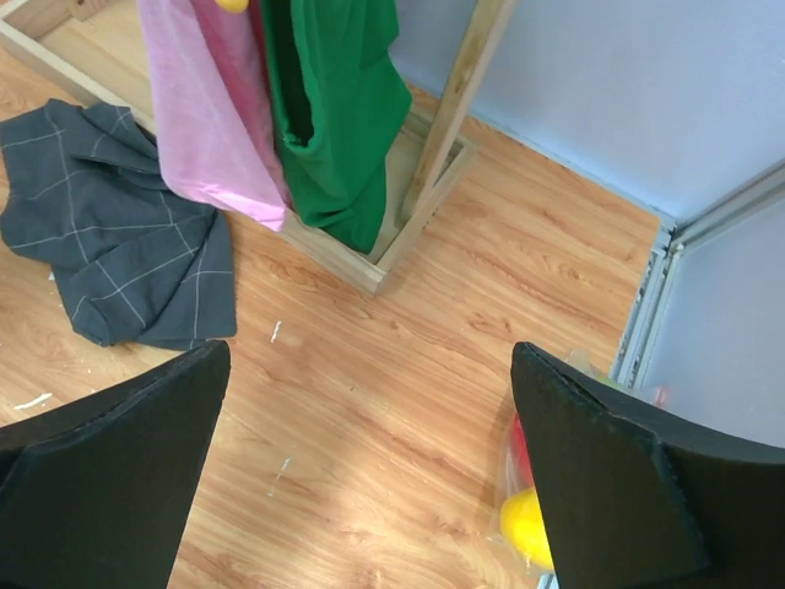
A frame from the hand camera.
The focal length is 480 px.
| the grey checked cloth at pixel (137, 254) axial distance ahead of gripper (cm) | 27.8 |
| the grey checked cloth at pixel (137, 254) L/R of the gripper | left |
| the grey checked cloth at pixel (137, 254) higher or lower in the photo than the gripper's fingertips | higher |
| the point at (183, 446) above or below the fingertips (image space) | below |
